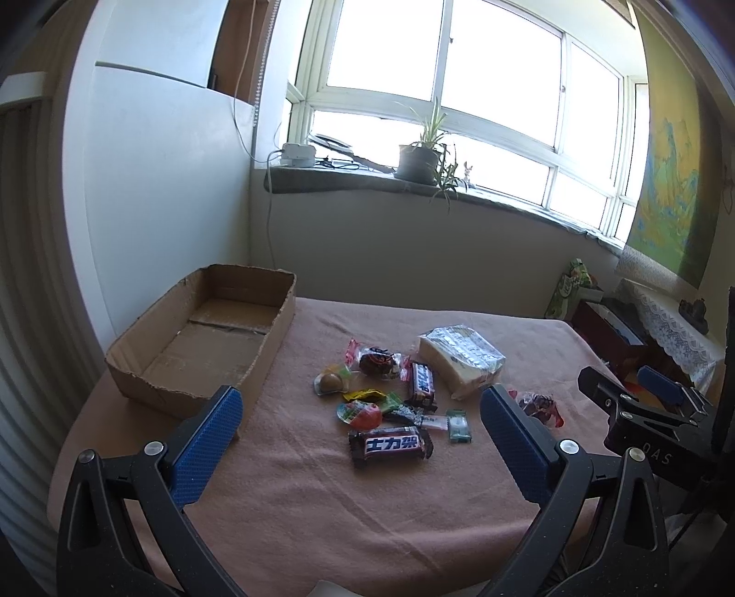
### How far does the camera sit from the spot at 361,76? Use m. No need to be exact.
About 1.17 m.

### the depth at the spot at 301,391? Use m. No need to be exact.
About 0.31 m.

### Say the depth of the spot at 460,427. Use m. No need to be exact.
About 0.28 m.

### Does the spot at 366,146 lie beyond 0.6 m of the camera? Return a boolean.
True

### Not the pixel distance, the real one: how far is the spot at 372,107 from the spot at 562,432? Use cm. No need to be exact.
About 158 cm.

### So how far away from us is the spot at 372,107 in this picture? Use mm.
About 1249 mm.

